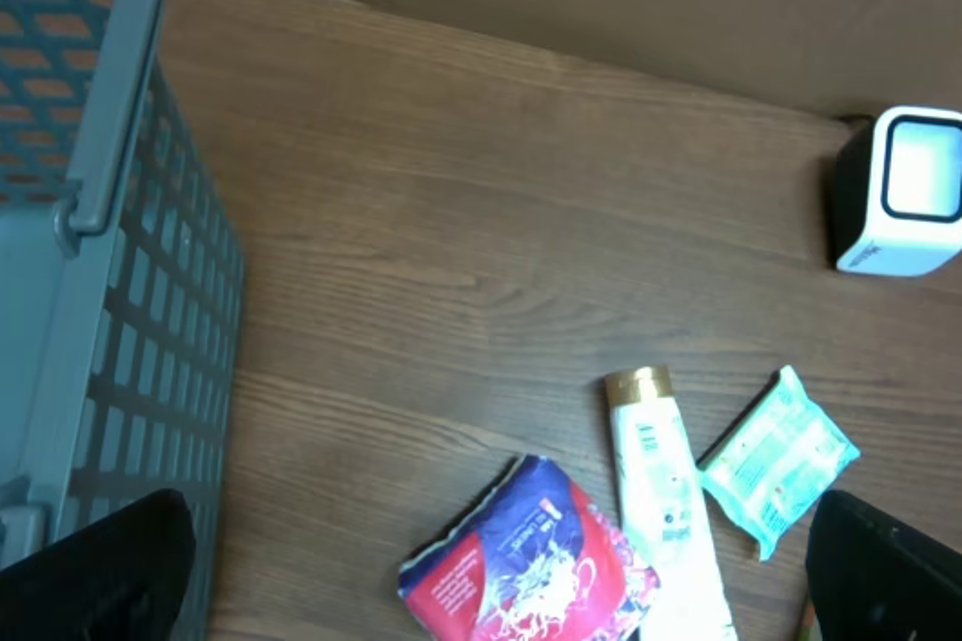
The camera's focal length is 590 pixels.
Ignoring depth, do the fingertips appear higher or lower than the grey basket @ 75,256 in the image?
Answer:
Lower
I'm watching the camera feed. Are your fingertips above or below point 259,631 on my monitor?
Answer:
Above
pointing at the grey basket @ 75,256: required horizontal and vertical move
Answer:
Left: 5.6 inches / up: 0.1 inches
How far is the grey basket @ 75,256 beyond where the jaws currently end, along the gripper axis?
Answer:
4.7 inches
